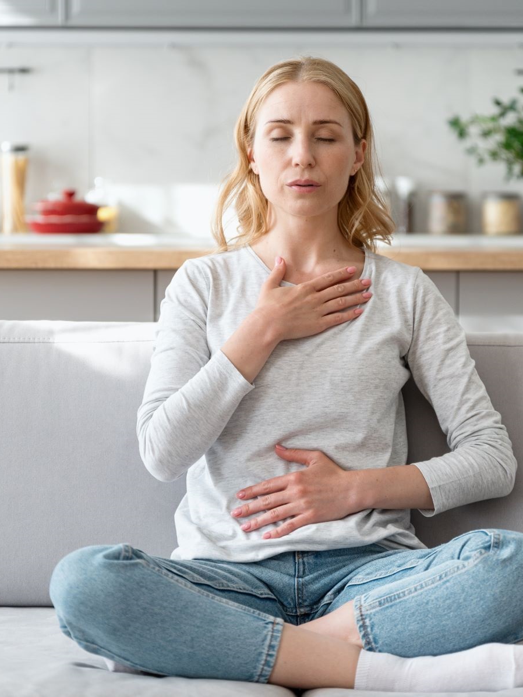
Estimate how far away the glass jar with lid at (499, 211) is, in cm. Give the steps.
Opposite edges: (501, 192), (501, 234)
Actual span ~ 15.5 cm
Span in the image = 234 - 192 = 42 px
Focal length ~ 980 px
Depth = focal length * actual span / span in the image = 980 * 15.5 / 42 = 361.7 cm
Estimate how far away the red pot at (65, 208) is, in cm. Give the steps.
Opposite edges: (28, 223), (102, 222)
Actual span ~ 25.3 cm
Span in the image = sqrt((102 - 28)**2 + (223 - 222)**2) = 74 px
Depth = focal length * actual span / span in the image = 980 * 25.3 / 74 = 335.1 cm
